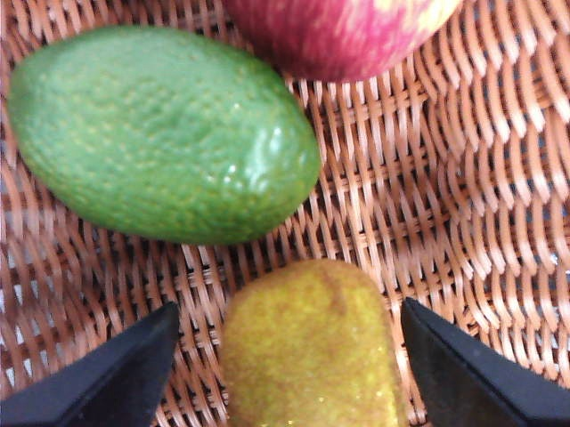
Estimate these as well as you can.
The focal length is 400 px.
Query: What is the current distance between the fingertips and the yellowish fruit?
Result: 2.1 centimetres, roughly.
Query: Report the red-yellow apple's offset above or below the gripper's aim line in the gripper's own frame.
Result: 7.8 centimetres up.
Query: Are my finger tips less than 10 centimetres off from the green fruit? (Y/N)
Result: Y.
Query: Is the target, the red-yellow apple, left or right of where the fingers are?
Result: The answer is right.
